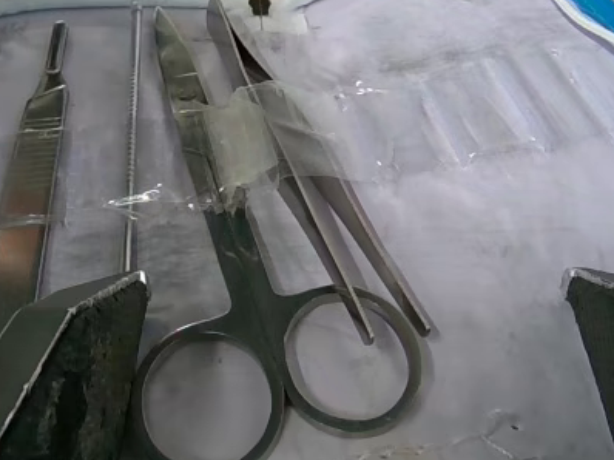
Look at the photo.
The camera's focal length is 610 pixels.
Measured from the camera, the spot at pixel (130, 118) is 13.7cm away.
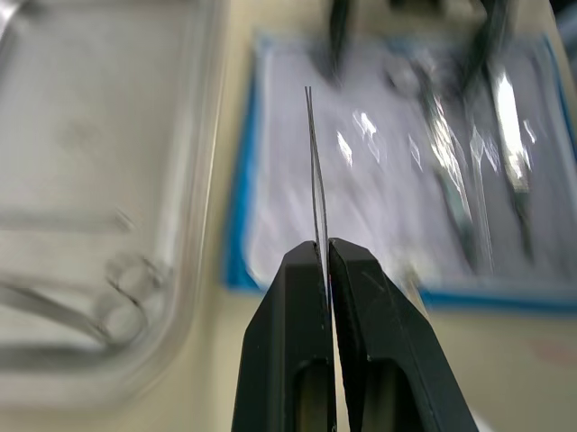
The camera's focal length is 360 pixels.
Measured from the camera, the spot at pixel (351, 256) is 8.1cm away.
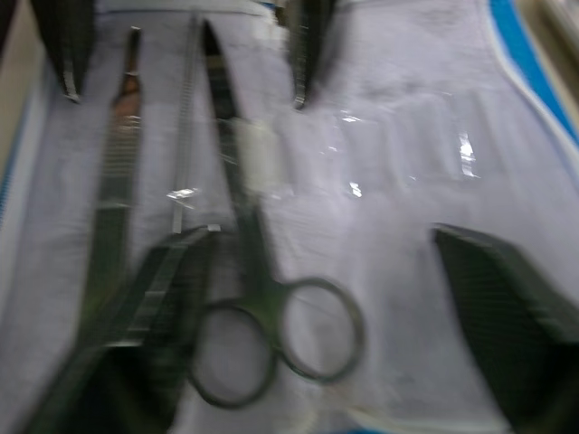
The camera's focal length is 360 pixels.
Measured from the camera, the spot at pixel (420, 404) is 9.6cm away.
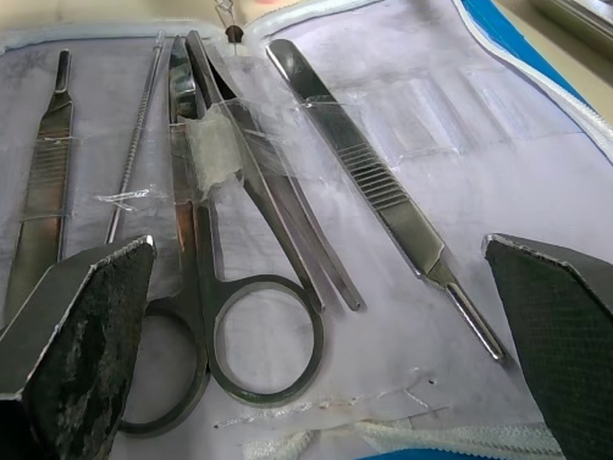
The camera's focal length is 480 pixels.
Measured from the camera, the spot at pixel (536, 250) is 8.5cm away.
